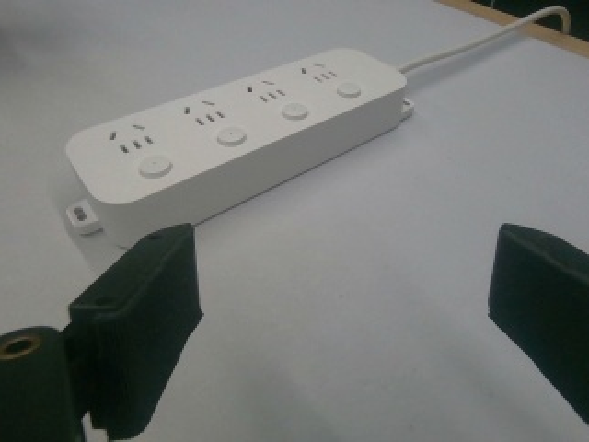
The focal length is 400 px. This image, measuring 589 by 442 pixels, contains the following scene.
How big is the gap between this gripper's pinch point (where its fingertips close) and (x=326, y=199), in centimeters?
11.5

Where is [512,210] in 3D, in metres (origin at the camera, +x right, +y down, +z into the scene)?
(0.125, -0.006, 0.226)

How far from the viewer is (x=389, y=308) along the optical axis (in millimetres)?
180

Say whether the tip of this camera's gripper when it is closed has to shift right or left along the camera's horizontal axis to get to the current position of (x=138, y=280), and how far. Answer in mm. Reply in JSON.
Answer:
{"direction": "left", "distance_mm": 38}

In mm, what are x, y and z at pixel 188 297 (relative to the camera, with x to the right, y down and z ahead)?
(-24, 17, 90)

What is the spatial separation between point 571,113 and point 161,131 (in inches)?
11.79

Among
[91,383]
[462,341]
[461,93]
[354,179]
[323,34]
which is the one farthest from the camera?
[323,34]

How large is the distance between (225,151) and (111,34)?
0.826 feet

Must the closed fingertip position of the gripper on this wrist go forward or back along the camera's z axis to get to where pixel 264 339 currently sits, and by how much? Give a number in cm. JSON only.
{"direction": "forward", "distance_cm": 5.5}

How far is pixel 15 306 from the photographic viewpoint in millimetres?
173

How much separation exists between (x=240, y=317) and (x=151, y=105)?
185mm

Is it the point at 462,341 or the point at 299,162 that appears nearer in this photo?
the point at 462,341

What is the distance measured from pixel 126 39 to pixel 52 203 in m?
0.21

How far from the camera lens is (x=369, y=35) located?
0.39 metres

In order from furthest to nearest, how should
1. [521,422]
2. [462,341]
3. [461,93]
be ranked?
[461,93], [462,341], [521,422]

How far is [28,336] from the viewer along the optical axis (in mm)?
62

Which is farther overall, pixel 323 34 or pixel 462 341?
pixel 323 34

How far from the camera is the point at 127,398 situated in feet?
0.22

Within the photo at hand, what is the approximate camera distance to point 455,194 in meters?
0.23

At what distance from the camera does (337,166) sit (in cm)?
24.7

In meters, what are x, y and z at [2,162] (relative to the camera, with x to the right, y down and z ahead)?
(-0.172, -0.034, 0.236)

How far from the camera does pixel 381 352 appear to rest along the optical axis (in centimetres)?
16.5

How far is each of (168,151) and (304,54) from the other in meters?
0.20

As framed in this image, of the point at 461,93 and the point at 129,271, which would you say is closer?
the point at 129,271

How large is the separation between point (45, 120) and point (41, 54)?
106mm

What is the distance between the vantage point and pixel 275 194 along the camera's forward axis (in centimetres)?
22.7

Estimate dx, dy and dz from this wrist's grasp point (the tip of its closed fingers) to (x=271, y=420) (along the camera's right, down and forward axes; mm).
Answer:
(-19, 66, 33)
